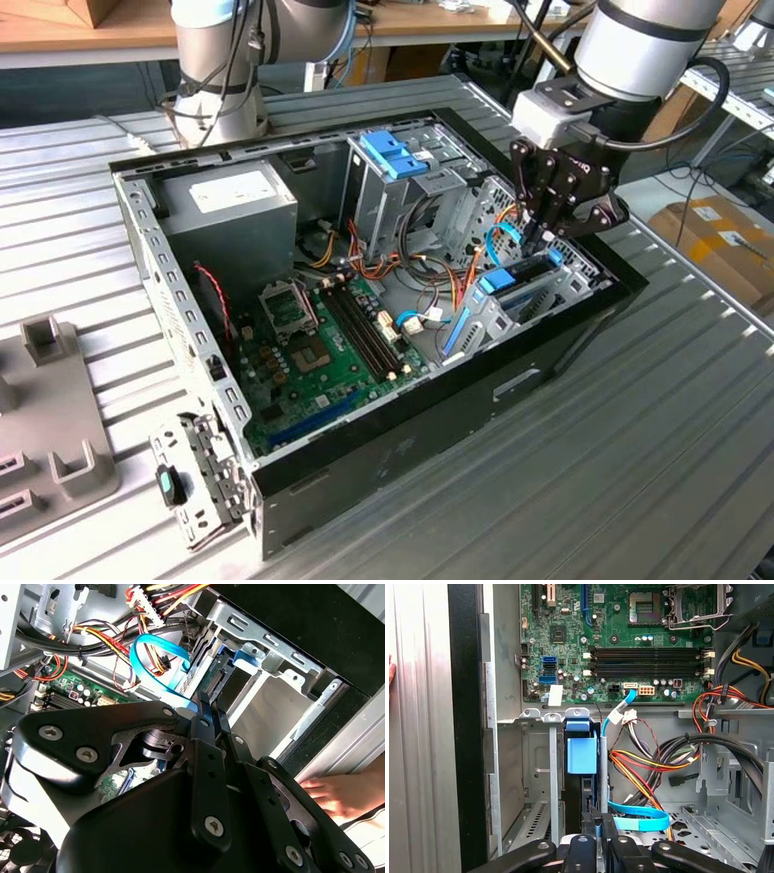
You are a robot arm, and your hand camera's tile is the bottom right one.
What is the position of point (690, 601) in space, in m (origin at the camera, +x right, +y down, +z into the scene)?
(0.136, -0.162, 0.294)

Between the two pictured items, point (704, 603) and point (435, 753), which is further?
point (435, 753)

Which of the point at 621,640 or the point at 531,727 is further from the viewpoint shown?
the point at 531,727

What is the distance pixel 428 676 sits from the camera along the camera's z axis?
1.075ft

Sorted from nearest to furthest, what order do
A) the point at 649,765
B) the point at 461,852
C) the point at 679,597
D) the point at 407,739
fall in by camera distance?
the point at 461,852, the point at 649,765, the point at 679,597, the point at 407,739

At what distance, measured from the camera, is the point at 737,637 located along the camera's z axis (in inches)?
12.03

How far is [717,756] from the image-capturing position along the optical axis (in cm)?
26.9

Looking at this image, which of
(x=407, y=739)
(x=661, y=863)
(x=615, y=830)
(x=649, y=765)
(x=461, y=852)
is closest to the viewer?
(x=661, y=863)

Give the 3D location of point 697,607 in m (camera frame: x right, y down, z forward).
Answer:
(0.145, -0.155, 0.294)

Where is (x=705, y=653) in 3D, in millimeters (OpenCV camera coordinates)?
(151, -95, 286)

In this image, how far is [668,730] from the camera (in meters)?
0.323

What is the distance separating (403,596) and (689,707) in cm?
41.5

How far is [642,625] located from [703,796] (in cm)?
24.5

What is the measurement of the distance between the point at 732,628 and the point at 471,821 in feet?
1.166

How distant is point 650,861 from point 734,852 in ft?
0.650

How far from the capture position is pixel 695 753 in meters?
0.275

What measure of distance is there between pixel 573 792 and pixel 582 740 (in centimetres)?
4.0

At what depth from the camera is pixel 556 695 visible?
0.249 metres

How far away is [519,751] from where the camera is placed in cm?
30.8

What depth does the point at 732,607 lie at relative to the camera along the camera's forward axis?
0.271 meters

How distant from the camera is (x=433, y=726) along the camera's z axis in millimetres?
333

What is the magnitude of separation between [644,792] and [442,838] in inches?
11.83

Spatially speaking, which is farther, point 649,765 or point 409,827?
point 409,827
